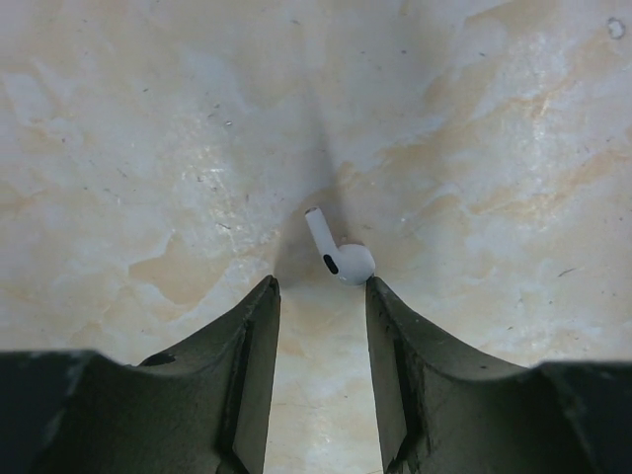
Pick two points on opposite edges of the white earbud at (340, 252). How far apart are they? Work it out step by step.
Actual size ≈ 3.0 cm
Endpoints: (309, 226), (368, 277)
Apparent size = sqrt((368 - 309)^2 + (277 - 226)^2) = 78 px
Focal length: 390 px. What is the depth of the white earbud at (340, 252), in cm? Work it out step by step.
Distance = focal length * actual size / apparent size = 390 * 3.0 / 78 = 15.0 cm
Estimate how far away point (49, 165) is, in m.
0.140
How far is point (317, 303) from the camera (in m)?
0.157
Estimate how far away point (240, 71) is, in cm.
12.1
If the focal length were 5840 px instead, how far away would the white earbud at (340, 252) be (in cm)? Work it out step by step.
Distance = focal length * actual size / apparent size = 5840 * 3.0 / 78 = 224.6 cm
